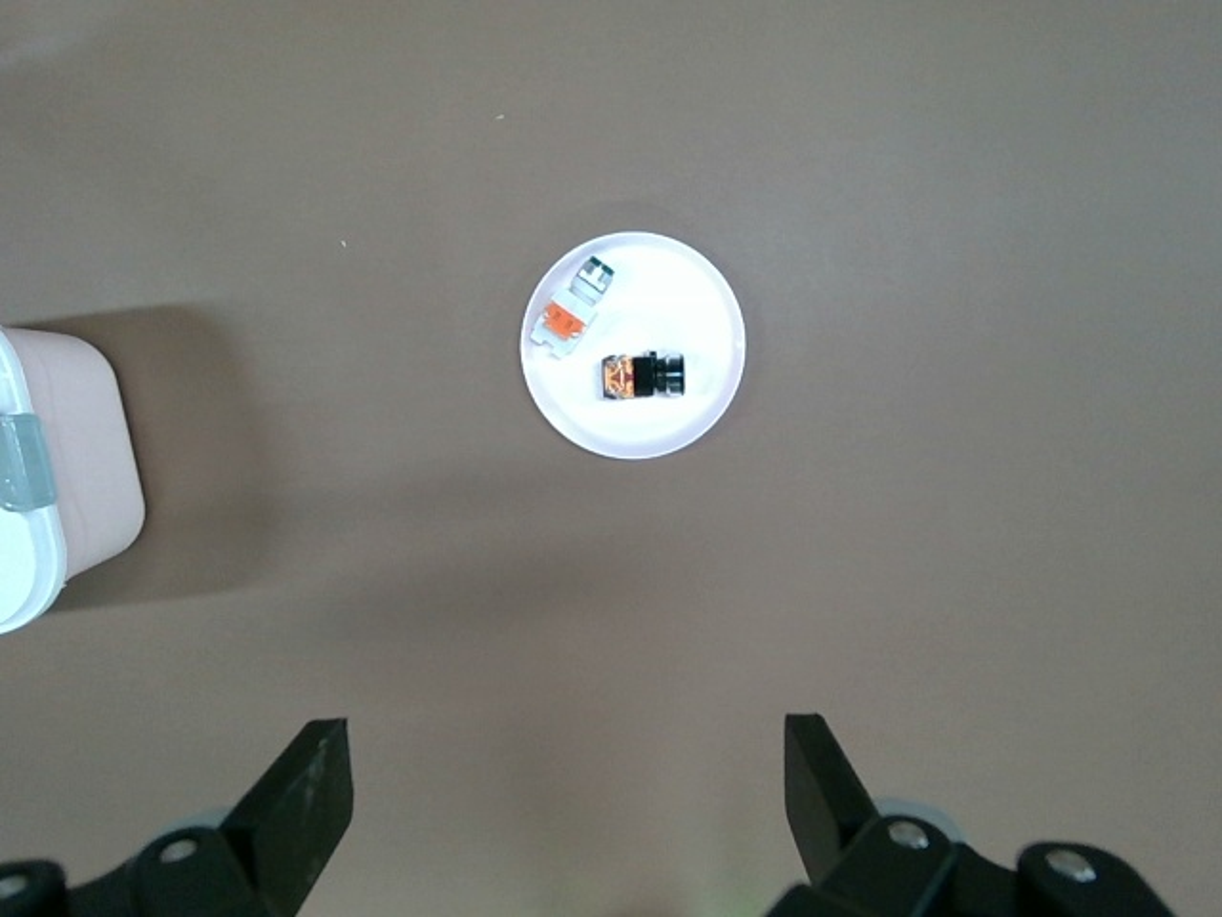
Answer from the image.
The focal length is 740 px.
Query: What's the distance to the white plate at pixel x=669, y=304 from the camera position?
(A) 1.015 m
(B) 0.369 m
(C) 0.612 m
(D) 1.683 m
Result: C
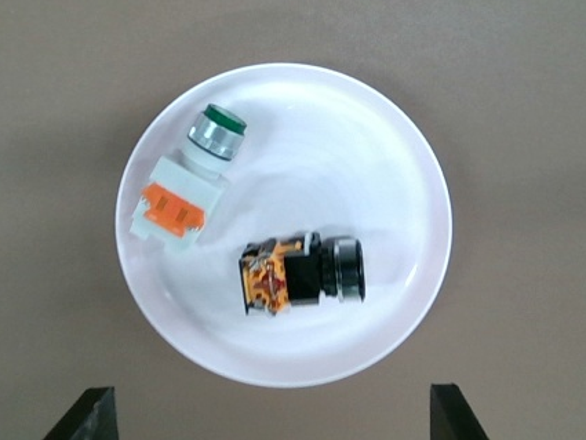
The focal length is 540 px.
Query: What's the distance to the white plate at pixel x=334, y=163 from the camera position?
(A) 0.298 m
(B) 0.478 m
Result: A
